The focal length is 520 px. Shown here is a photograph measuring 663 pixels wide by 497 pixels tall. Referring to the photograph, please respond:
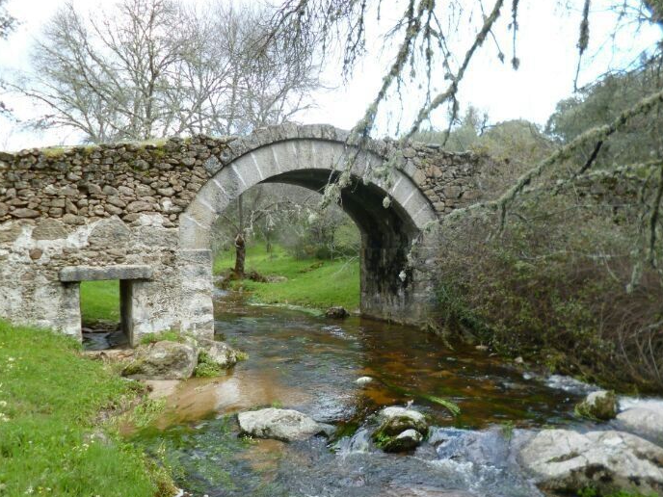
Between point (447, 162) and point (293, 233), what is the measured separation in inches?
550

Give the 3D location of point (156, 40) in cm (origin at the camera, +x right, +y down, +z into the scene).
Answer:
(-476, -567, 1432)

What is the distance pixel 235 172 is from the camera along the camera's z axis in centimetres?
773

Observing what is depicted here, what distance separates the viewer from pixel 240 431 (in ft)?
14.6

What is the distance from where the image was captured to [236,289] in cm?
1850

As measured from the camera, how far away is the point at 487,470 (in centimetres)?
381

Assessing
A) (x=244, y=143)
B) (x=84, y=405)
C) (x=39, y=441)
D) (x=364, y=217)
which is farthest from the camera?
(x=364, y=217)

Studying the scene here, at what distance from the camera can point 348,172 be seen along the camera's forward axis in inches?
111

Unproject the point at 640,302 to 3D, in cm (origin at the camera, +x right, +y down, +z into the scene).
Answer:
(339, 60, 556)

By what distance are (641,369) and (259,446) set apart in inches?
160

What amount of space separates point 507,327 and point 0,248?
6754mm

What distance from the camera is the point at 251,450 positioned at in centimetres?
410

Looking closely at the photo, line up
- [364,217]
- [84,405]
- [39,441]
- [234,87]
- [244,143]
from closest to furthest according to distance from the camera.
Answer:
1. [39,441]
2. [84,405]
3. [244,143]
4. [364,217]
5. [234,87]

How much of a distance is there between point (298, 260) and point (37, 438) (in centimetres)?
2064

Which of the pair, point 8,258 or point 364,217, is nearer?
point 8,258

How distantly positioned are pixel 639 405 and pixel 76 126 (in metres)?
14.8

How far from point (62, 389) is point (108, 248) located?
270 cm

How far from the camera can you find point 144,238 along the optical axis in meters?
7.21

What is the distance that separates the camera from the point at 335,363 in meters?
7.01

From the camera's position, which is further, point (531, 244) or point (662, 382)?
point (531, 244)

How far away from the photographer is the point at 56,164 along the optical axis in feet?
22.4

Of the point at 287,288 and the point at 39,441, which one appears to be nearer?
the point at 39,441

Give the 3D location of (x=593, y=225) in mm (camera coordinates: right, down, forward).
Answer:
(3421, -296, 6645)
